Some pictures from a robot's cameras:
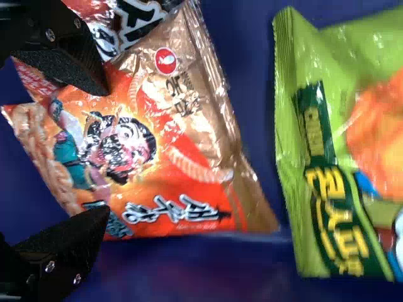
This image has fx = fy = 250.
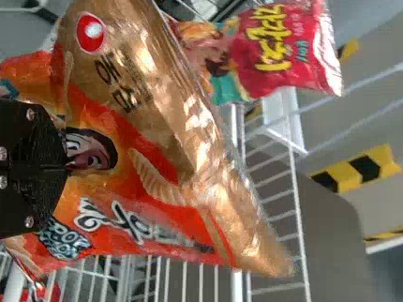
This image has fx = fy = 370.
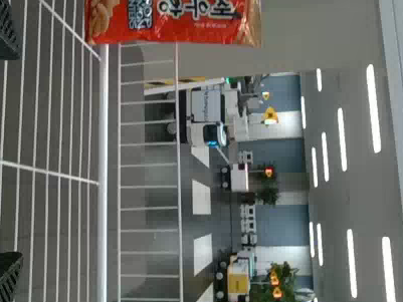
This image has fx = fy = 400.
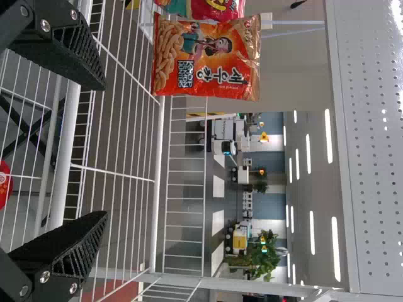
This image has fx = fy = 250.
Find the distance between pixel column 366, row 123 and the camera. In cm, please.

44.0 centimetres

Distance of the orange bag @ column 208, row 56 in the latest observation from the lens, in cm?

47.0 centimetres

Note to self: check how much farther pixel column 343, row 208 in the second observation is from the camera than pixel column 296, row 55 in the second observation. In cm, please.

66.4 centimetres

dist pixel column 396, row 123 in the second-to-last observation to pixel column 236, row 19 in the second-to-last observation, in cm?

21.3 centimetres

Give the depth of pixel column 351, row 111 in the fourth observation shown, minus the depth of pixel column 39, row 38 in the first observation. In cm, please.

33.9 centimetres

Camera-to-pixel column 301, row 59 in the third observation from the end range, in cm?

44.9 centimetres

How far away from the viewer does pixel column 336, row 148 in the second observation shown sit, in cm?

164.0 centimetres

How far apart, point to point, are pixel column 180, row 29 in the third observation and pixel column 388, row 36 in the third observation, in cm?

23.9 centimetres

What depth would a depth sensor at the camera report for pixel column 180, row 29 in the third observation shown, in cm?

47.2 centimetres

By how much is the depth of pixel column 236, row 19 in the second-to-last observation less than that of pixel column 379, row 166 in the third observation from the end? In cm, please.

99.6 centimetres

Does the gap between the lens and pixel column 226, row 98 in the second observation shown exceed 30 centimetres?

yes

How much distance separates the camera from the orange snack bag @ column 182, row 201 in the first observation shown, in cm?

20.1 centimetres

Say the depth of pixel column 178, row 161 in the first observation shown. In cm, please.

18.7 centimetres

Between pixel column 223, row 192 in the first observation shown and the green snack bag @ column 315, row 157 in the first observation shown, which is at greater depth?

pixel column 223, row 192 in the first observation shown

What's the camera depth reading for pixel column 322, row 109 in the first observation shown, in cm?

12.8 centimetres

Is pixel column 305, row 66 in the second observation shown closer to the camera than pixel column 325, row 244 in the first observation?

no

